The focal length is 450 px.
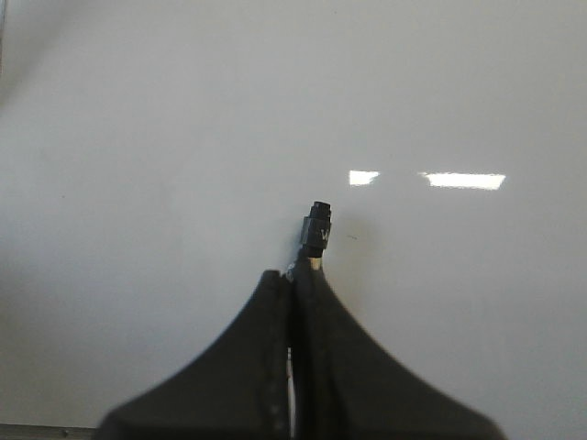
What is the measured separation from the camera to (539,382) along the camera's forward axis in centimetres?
34.3

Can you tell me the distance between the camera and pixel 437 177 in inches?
14.00

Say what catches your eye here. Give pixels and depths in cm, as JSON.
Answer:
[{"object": "black marker", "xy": [316, 234], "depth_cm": 33.7}, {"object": "whiteboard", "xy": [166, 137], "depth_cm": 36.9}]

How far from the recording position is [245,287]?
1.178 ft

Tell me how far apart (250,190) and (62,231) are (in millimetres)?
157

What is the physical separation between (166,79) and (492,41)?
0.867 ft

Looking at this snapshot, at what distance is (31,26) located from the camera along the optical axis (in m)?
0.381

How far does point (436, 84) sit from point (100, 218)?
0.291 meters

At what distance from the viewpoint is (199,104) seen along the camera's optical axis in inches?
14.55

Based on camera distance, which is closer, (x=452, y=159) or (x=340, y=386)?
(x=340, y=386)

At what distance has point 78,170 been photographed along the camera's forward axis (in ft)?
1.217

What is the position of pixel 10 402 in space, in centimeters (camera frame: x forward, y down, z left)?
(37.0, 16.7, 23.3)

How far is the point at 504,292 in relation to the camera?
13.68 inches

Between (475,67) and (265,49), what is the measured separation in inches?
6.65

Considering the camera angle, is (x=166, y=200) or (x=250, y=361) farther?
(x=166, y=200)

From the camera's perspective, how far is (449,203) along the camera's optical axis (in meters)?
0.354

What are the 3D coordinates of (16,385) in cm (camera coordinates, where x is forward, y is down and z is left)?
(37.0, 15.2, 22.8)
